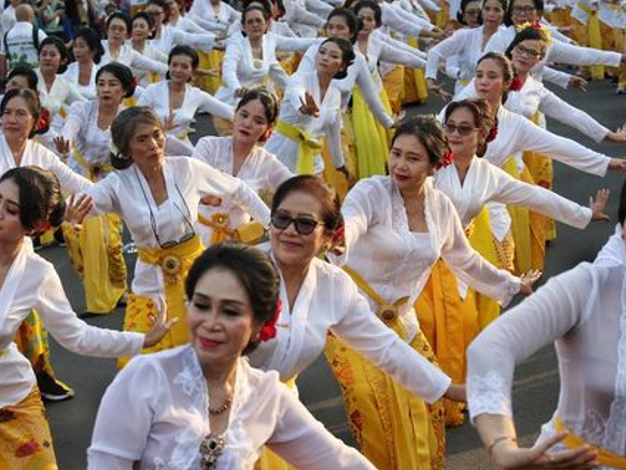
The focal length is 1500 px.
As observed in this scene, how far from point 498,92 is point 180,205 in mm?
2347

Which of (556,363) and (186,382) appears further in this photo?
(556,363)

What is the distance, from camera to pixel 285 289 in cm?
465

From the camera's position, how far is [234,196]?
22.1 feet

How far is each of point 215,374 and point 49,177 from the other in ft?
6.33

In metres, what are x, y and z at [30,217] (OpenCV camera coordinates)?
(-0.97, -0.06, 5.11)

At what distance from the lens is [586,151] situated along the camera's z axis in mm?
7641

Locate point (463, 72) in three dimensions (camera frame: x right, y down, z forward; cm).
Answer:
(116, -125, 1157)

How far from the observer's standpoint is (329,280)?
4.72 metres

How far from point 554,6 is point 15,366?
13.9 metres

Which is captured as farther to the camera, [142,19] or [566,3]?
[566,3]

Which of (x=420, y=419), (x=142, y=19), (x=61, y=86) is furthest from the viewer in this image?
(x=142, y=19)

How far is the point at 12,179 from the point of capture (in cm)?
511

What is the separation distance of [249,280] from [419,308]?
120 inches

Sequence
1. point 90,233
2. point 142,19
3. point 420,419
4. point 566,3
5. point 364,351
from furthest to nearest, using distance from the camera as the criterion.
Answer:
point 566,3
point 142,19
point 90,233
point 420,419
point 364,351

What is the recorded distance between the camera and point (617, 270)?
133 inches

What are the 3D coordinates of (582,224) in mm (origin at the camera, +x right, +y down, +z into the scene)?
(1228, -47, 6846)

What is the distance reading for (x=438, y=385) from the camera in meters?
4.42

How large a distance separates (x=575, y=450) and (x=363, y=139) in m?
7.63

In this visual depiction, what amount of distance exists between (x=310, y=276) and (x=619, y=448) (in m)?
1.51

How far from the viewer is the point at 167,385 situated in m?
3.37

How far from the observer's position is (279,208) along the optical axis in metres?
4.70

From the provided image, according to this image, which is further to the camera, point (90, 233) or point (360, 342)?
point (90, 233)
